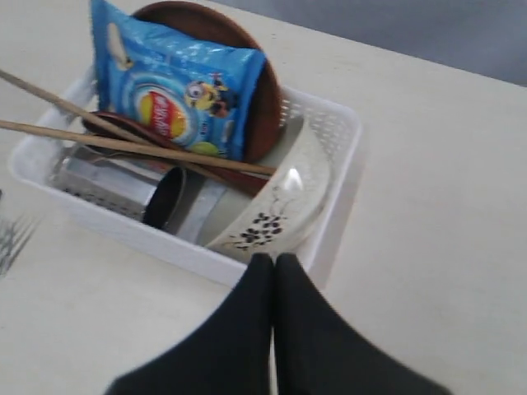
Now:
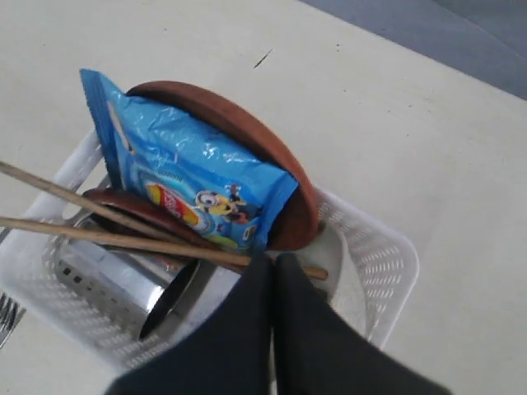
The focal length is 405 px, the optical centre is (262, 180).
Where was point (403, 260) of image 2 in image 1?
[349, 129]
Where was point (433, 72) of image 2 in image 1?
[346, 49]
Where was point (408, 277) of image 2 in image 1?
[355, 136]
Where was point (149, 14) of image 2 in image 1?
hidden
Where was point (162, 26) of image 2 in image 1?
hidden
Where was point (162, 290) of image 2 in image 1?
[159, 184]
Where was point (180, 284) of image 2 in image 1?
[171, 194]
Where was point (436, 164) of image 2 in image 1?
[362, 107]
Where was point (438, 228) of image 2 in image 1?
[372, 148]
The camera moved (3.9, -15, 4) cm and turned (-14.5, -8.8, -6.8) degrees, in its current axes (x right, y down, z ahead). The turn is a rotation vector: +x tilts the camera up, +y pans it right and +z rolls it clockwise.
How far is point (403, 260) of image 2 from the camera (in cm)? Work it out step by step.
In image 1: (349, 129)
Lens distortion: small
Without the rotation = (349, 129) rotated by (14.5, 8.8, 6.8) degrees = (438, 30)
Shift in y = 30 − 260 = -230 px
Pixels from centre = 30 − 180 = -150 px
Depth = (focal length × move down − pixels from centre × move ahead) ÷ shift = (405 × (-15) − (-150) × 4) ÷ (-230) = (-6075 − (-600)) ÷ (-230) = -5475 ÷ (-230) = 23.8 cm
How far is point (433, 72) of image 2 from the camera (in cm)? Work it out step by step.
In image 1: (346, 49)
Lens distortion: small
Without the rotation = (346, 49) rotated by (14.5, 8.8, 6.8) degrees = (454, -70)
Shift in y = -70 − 72 = -142 px
Pixels from centre = -70 − 180 = -250 px
Depth = (focal length × move down − pixels from centre × move ahead) ÷ shift = (405 × (-15) − (-250) × 4) ÷ (-142) = (-6075 − (-1000)) ÷ (-142) = -5075 ÷ (-142) = 35.7 cm
